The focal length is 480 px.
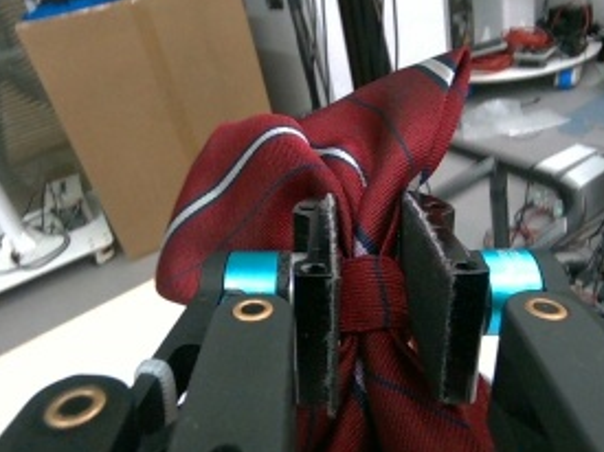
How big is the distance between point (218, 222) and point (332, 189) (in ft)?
0.105

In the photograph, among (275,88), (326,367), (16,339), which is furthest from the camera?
(275,88)

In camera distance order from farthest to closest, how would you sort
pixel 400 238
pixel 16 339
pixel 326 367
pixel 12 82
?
pixel 12 82 → pixel 16 339 → pixel 400 238 → pixel 326 367

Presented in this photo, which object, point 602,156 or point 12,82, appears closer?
point 602,156

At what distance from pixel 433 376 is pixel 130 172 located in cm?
178.3

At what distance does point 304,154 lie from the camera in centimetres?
11.7

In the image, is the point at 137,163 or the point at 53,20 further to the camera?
the point at 137,163

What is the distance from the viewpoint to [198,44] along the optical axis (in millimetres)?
1699

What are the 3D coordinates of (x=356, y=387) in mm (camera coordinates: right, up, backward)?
(11, -33, -97)

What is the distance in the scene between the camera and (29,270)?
175.8 cm

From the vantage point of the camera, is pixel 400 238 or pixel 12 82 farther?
pixel 12 82

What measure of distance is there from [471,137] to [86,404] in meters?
2.299

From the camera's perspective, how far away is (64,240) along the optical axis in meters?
1.866

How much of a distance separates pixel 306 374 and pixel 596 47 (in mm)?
3076

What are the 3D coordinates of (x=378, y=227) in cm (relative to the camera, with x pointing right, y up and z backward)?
(1.8, 0.0, -11.1)

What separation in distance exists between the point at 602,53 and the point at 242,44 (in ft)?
6.966

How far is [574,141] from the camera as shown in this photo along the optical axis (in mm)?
1901

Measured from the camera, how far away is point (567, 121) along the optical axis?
206.9 cm

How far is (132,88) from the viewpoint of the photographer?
1635mm

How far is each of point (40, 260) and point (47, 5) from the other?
89.5cm

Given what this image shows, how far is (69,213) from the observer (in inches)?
78.03

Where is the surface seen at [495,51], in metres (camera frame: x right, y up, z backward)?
(1.049, 0.947, -2.521)

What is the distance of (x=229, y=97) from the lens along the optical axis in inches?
72.52
